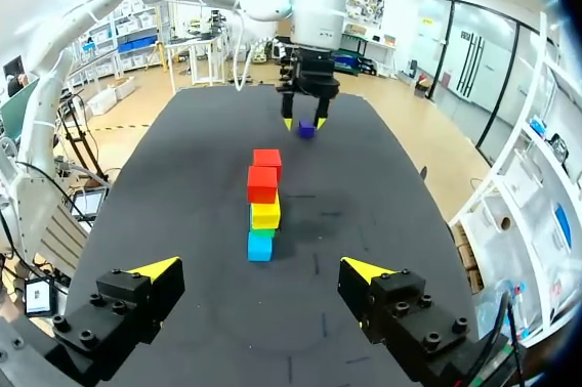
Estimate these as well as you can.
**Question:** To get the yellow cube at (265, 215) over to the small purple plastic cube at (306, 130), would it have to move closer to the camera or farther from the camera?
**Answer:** farther

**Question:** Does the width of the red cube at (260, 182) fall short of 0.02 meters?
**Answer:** No

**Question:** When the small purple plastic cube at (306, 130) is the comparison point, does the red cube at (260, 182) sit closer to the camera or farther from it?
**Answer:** closer

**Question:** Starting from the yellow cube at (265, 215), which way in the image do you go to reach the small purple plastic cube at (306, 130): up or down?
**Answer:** up

